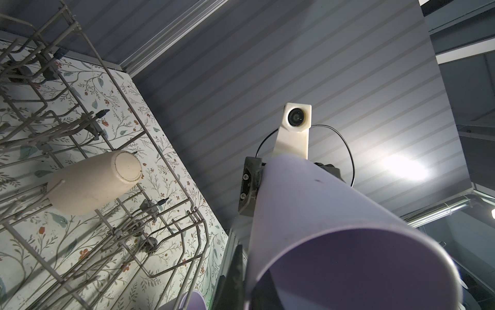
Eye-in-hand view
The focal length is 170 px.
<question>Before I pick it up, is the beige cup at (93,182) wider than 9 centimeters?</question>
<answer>No</answer>
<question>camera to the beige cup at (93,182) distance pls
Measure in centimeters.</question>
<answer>24.4</answer>
